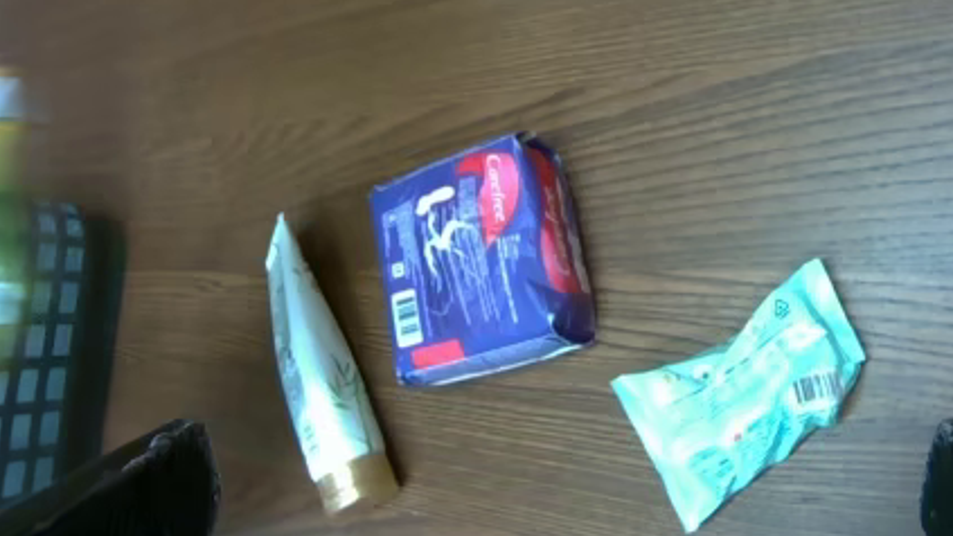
Question: Going left to right through the image, is the green packet seen at 724,408 the first of the purple pack and the green packet seen at 724,408 you would count?
A. yes
B. no
Answer: B. no

Question: If the green packet seen at 724,408 and the purple pack traded places in a tray, with the purple pack moving to where the green packet seen at 724,408 is, which way in the image would the purple pack move, left or right?
A. left
B. right
Answer: B. right

Question: Which way should a virtual pan shift the view, left or right, so that the white tube drifts toward the centre?
A. right
B. left
Answer: B. left

